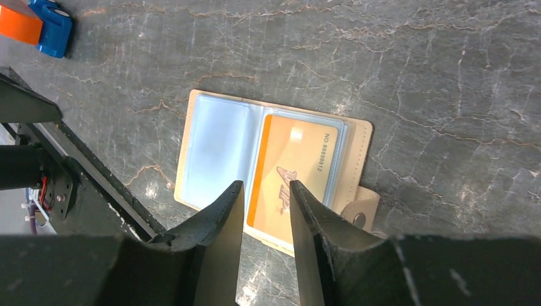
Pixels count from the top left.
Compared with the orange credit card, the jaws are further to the left in the image.
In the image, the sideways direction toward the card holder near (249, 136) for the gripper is left.
